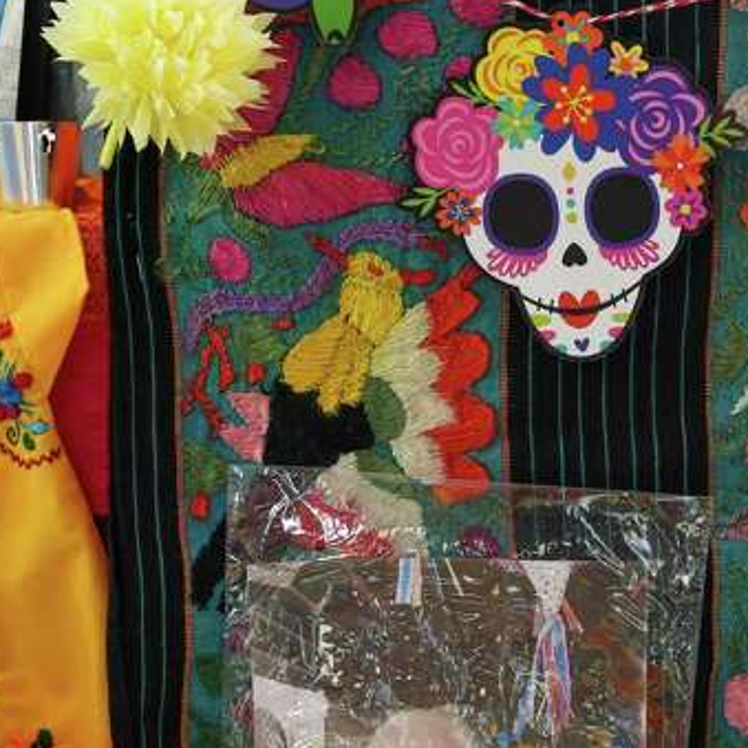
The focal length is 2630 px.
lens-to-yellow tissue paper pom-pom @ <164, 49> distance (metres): 1.3
